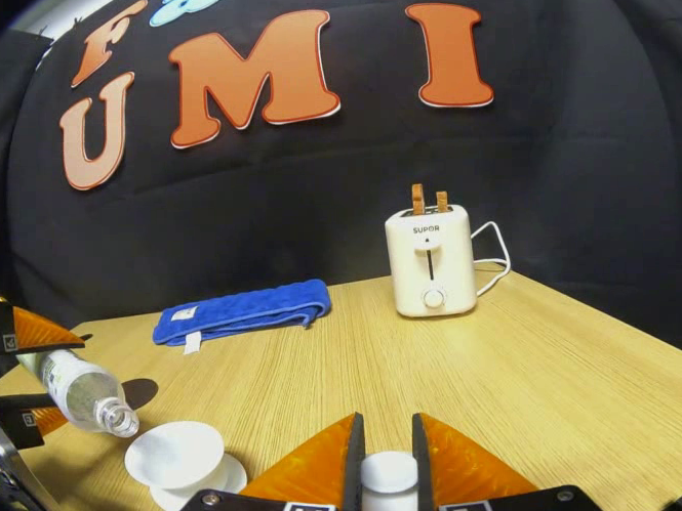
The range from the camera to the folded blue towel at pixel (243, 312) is 62 cm.
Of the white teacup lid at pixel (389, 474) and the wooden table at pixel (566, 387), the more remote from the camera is the wooden table.
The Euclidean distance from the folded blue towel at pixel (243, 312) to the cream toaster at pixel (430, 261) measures 38 cm.
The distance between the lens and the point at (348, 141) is 69 cm.
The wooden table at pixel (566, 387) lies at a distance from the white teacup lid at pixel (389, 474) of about 25 cm.
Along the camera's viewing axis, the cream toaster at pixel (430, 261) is 48 cm out.
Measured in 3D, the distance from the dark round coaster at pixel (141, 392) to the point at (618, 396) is 58 cm.
